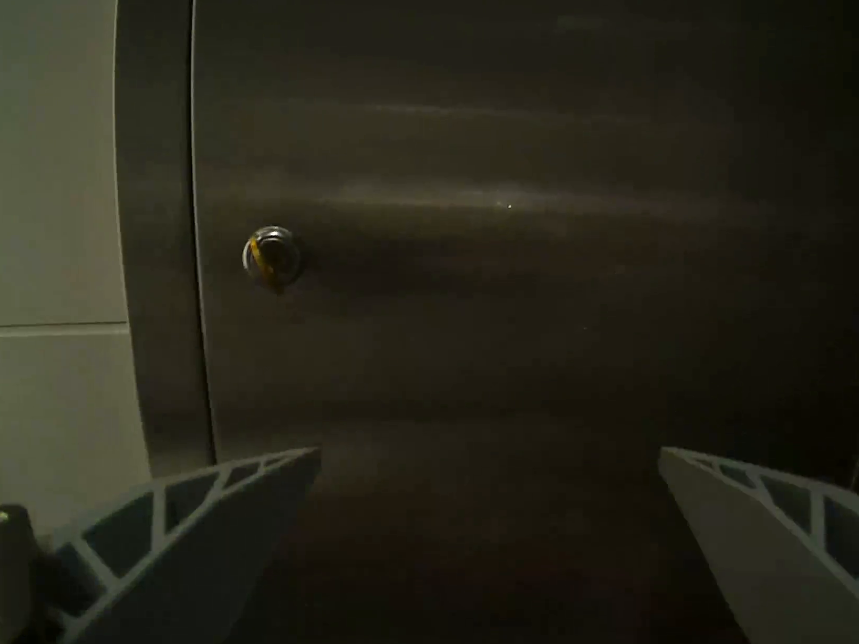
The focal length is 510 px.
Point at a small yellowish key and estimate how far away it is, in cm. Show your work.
Location: (257, 253)
Endpoints: (250, 238), (278, 293)
Size in the image = sqrt((278 - 250)^2 + (293 - 238)^2) = 62 px
Actual size: about 2.2 cm
Distance = focal length * actual size / size in the image = 510 * 2.2 / 62 = 18.1 cm
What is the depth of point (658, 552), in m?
0.287
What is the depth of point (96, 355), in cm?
17.1
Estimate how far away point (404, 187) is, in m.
0.187
